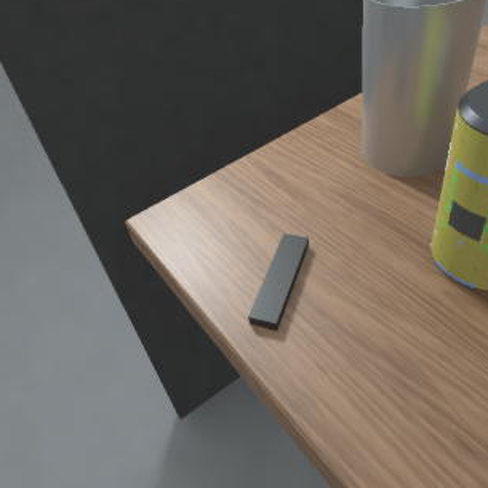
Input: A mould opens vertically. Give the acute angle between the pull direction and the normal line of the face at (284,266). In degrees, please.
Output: 0
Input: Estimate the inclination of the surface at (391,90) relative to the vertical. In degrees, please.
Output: 2
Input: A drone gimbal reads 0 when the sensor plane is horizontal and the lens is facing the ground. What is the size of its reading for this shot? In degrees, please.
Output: 45
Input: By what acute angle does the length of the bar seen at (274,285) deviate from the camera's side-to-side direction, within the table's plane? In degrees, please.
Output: 69
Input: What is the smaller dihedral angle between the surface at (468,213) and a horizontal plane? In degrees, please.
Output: 90
